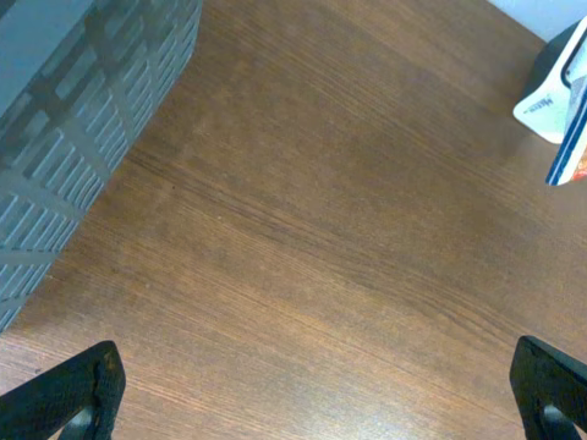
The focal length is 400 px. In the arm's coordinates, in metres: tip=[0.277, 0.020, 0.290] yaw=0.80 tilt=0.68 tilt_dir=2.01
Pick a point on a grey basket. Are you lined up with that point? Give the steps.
Grey basket: pixel (45, 98)
Where the gripper would land if it went straight down: (230, 307)
Error right in the image ≈ -0.093 m
Error up in the image ≈ 0.093 m
Image right, in the arm's axes = (cos(yaw), sin(yaw)) = (cos(0.80), sin(0.80)) = (0.697, 0.717)
Image up, in the arm's axes = (-sin(yaw), cos(yaw)) = (-0.717, 0.697)
Move = error right * image right + error up * image up = -0.093 * (0.697, 0.717) + 0.093 * (-0.717, 0.697) = (-0.132, -0.002) m
Goal = tip + move = (0.277, 0.020) + (-0.132, -0.002) = (0.145, 0.018) m
Length of the move = sqrt((-0.132)^2 + (-0.002)^2) = 0.132 m
Lined up (within 0.02 m)? 0.132 >= 0.02, so no
